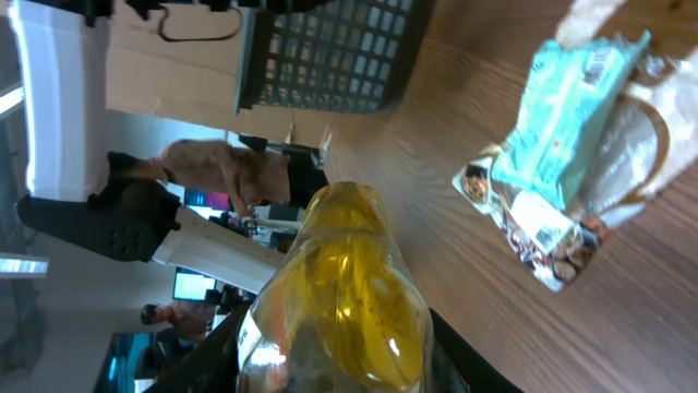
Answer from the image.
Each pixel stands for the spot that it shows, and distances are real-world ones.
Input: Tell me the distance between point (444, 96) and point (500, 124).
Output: It comes to 13.5 cm.
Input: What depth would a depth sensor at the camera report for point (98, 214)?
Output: I'd estimate 37.1 cm.
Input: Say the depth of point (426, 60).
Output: I'd say 58.2 cm.
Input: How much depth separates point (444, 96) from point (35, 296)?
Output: My estimate is 387.8 cm.
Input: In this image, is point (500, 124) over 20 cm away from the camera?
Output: yep
